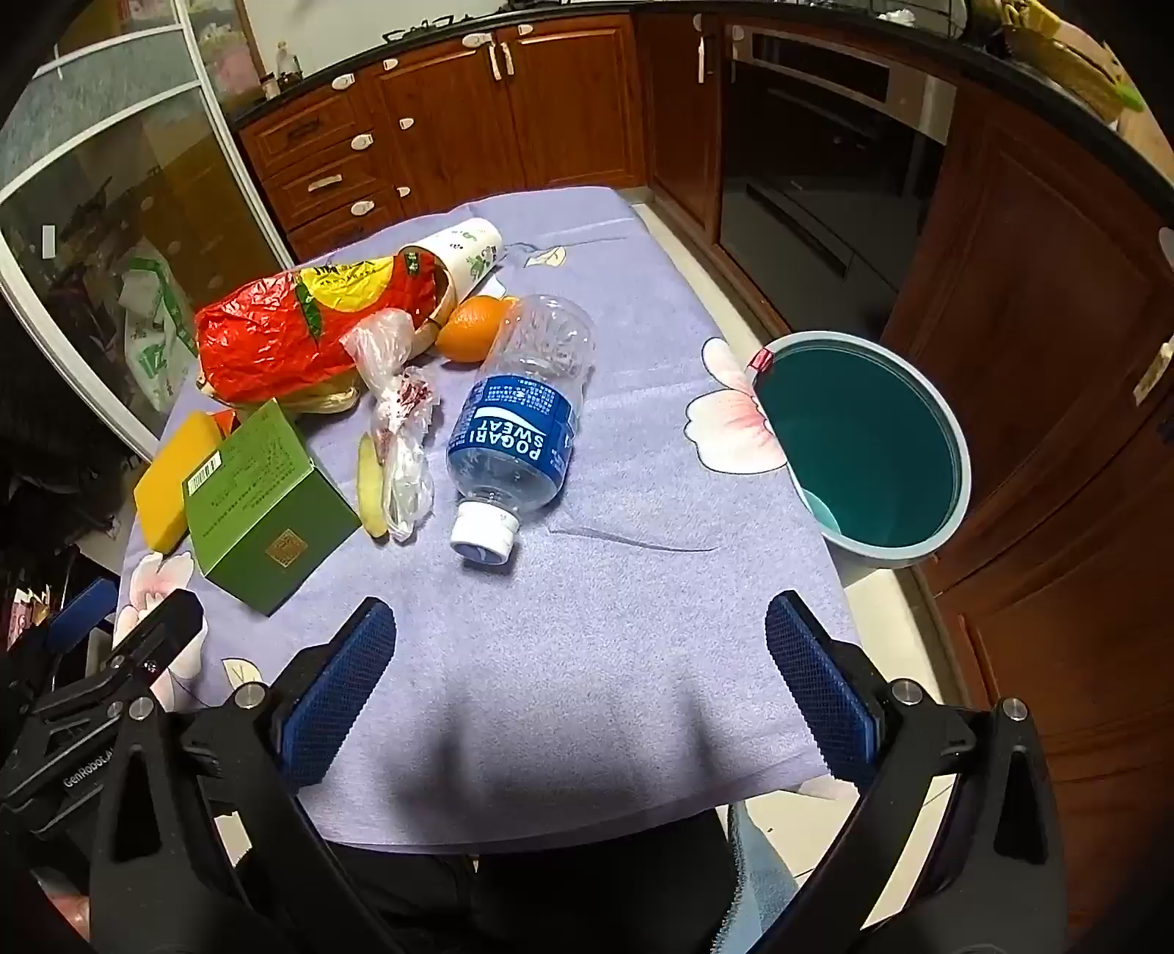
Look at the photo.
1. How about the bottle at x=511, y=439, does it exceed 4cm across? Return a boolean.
True
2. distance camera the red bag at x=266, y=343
24.0cm
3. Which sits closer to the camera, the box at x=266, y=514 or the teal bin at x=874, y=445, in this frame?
The box
